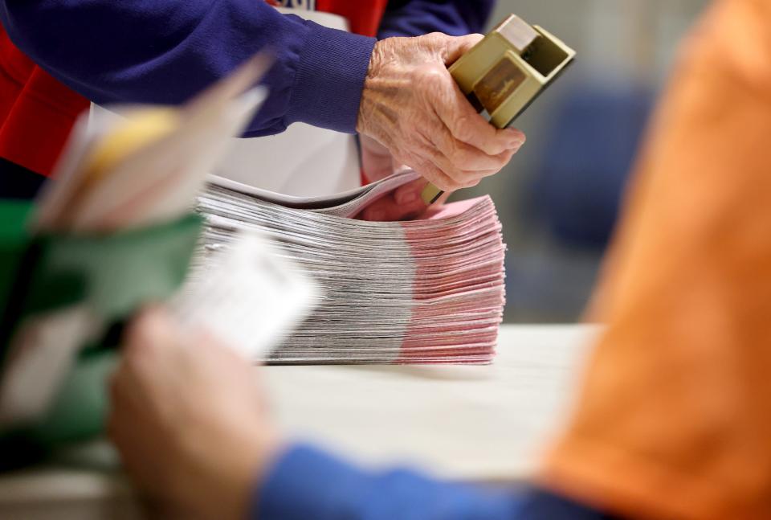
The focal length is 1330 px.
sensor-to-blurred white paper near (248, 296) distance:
0.755 metres.
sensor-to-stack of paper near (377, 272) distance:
0.995 metres.
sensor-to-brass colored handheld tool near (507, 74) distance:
0.951 metres.
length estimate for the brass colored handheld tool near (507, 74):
0.149 metres.
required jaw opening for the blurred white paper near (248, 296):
0.082 metres.
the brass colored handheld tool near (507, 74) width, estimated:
0.058 metres.
